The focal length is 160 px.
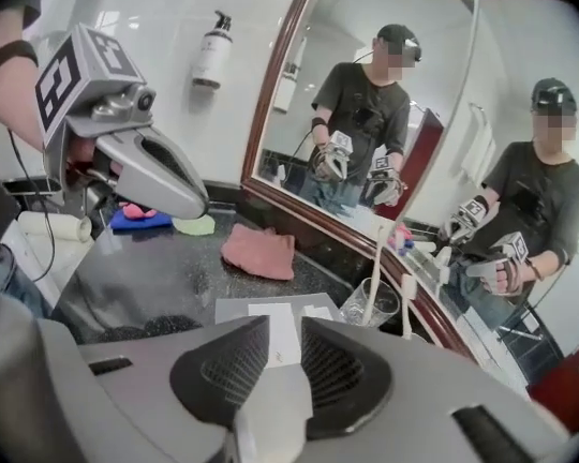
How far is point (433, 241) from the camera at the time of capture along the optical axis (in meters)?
1.079

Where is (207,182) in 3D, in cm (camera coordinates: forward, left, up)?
(40.7, 22.5, 13.5)

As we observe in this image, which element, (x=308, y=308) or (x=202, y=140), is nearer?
(x=308, y=308)

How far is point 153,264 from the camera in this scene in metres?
0.256

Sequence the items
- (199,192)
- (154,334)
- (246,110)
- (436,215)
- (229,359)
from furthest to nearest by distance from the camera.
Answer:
(436,215) → (246,110) → (154,334) → (199,192) → (229,359)

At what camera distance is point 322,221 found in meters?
0.352

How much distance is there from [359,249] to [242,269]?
24.7cm

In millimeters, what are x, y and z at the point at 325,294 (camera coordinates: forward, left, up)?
(285, -67, -116)

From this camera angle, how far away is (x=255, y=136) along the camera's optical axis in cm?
36.4

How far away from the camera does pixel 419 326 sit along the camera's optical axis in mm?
201

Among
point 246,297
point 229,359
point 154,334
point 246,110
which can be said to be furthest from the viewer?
point 246,110

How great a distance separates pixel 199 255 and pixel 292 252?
214 mm

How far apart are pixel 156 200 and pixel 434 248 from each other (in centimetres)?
160.4

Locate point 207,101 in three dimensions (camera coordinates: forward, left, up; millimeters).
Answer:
(291, 188, 303)

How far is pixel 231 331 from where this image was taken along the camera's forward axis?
0.075 metres

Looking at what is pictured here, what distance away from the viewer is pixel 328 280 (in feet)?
1.199

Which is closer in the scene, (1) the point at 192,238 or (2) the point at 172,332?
(2) the point at 172,332

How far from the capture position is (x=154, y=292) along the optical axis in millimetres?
216

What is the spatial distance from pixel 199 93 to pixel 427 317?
24.53 inches

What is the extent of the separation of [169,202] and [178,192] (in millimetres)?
11

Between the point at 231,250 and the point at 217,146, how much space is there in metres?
0.266

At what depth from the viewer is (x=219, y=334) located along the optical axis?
6.9cm

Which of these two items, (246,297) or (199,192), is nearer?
(199,192)
